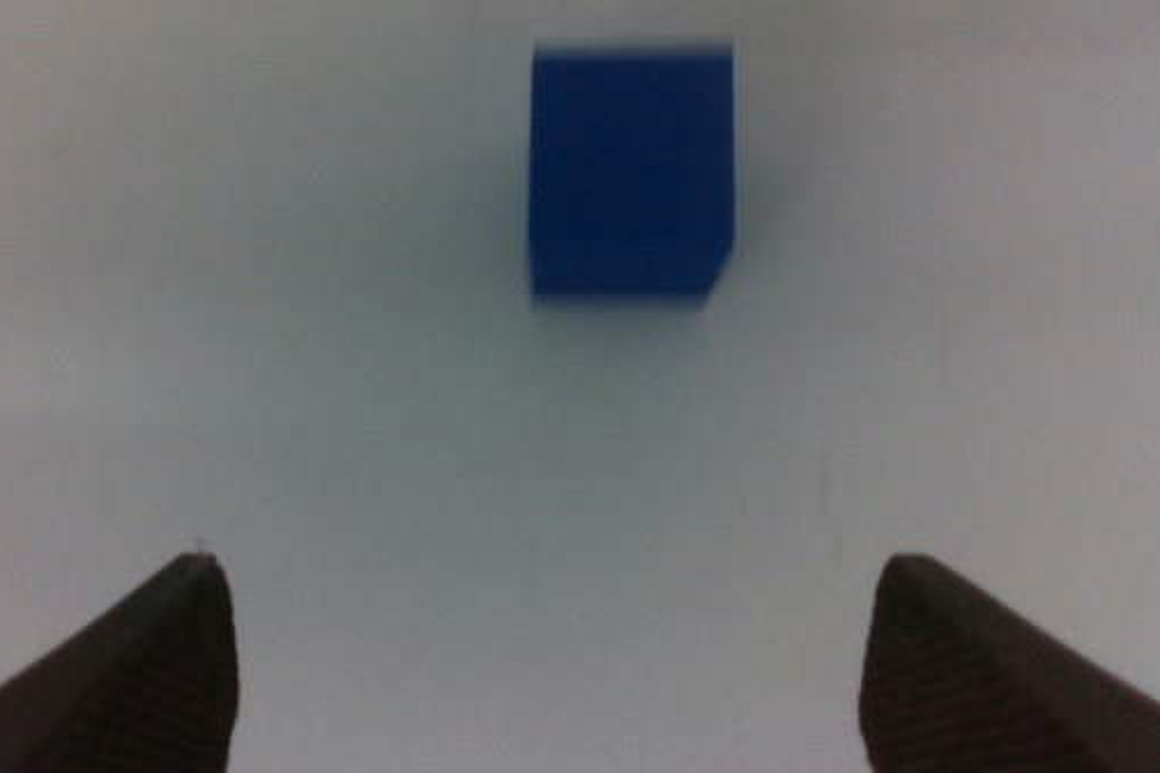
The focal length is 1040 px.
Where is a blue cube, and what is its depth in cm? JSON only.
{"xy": [631, 166], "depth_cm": 25.3}
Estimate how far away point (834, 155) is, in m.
0.303
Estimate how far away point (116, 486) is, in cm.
29.8
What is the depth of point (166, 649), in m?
0.097
